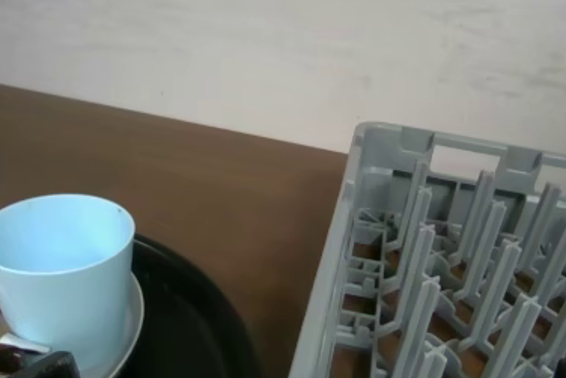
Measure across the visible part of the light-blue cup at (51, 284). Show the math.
True span: about 8.5 cm
Edges: (48, 343), (57, 194)
Apparent span = sqrt((57 - 48)^2 + (343 - 194)^2) = 149 px
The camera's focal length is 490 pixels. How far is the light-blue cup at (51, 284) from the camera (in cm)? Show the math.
Distance from the camera = focal length * true span / apparent span = 490 * 8.5 / 149 = 28.0 cm
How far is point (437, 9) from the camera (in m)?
0.535
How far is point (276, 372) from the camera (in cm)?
31.4
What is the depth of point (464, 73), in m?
0.558
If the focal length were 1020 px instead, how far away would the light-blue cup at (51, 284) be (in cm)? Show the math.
Distance from the camera = focal length * true span / apparent span = 1020 * 8.5 / 149 = 58.2 cm
